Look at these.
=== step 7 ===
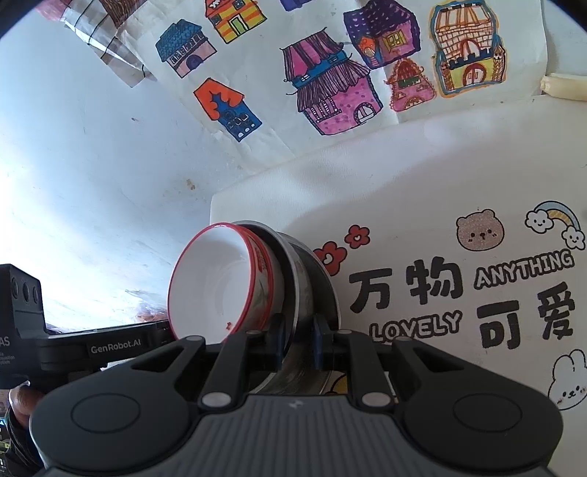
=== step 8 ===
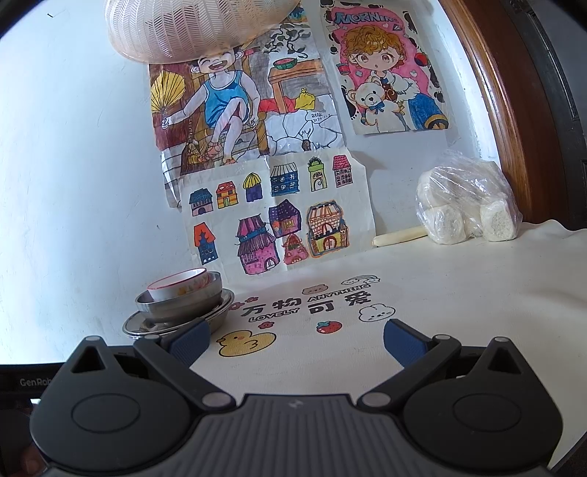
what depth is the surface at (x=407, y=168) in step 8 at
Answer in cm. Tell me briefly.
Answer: Around 53.8 centimetres.
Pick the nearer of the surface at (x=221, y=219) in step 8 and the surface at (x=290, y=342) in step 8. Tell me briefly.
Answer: I'd say the surface at (x=290, y=342) in step 8.
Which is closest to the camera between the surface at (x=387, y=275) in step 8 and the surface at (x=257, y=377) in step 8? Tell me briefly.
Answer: The surface at (x=257, y=377) in step 8 is closest.
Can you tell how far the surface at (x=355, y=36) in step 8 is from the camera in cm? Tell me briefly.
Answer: Looks like 47.3 centimetres.
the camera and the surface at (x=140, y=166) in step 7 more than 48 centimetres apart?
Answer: no
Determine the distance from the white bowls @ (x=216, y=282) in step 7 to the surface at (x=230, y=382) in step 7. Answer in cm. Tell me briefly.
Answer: About 11.9 centimetres apart.
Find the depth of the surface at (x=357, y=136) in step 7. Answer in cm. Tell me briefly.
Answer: Roughly 26.3 centimetres.
